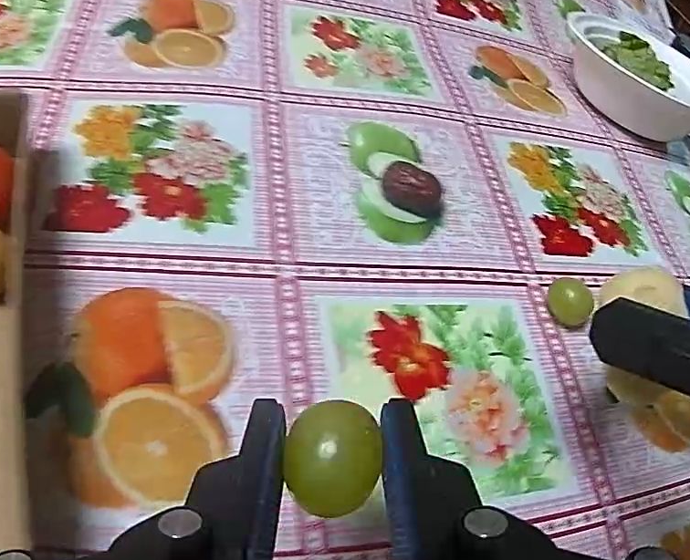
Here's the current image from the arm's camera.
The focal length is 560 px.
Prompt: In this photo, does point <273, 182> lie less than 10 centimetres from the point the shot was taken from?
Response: Nope

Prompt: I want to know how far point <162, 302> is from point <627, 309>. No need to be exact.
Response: ~17 centimetres

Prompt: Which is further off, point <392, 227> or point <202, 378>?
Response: Point <392, 227>

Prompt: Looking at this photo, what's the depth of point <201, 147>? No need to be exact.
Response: ~27 centimetres

